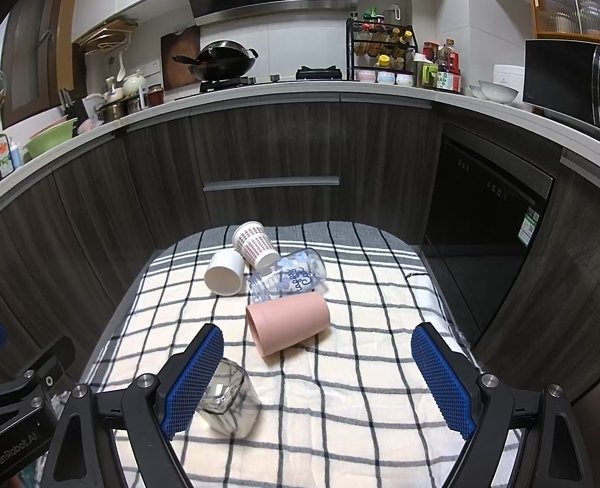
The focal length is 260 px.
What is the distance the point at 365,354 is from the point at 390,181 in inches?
33.97

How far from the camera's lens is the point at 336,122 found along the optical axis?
0.922m

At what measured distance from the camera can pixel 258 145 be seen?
39.26 inches

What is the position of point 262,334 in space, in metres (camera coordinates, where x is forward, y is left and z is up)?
(0.315, 0.049, -0.113)

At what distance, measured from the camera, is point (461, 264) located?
778mm

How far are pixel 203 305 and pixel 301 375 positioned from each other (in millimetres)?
224

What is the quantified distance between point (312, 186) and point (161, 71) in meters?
1.314

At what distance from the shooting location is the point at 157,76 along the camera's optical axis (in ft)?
4.131

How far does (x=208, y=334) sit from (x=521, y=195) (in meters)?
0.673

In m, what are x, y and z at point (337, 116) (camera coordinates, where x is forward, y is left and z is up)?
(0.907, -0.136, 0.490)

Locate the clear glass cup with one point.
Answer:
[228,403]

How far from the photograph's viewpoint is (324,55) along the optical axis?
1.227m

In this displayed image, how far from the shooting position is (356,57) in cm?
116.9

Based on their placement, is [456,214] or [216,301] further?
[456,214]

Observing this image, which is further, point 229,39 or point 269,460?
point 229,39

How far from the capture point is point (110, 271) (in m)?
0.944

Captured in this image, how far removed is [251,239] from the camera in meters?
0.500

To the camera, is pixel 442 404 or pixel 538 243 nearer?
pixel 442 404
